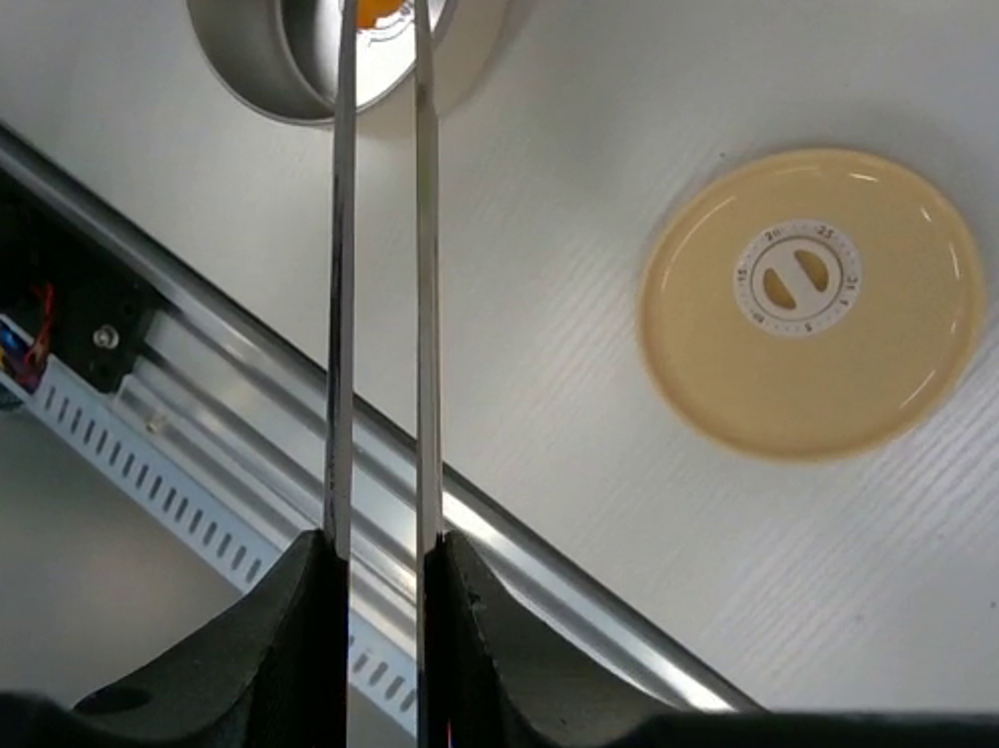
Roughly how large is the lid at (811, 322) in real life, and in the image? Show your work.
Real span ≈ 11.2 cm
Edges: (811, 151), (811, 457)
Apparent span = 457 - 151 = 306 px
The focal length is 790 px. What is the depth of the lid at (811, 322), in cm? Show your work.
Depth = focal length * real span / apparent span = 790 * 11.2 / 306 = 28.9 cm
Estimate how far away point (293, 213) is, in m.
0.374
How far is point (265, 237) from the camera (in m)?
0.383
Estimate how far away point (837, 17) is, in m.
0.268
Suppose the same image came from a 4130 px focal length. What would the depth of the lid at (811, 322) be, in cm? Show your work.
Depth = focal length * real span / apparent span = 4130 * 11.2 / 306 = 151.2 cm
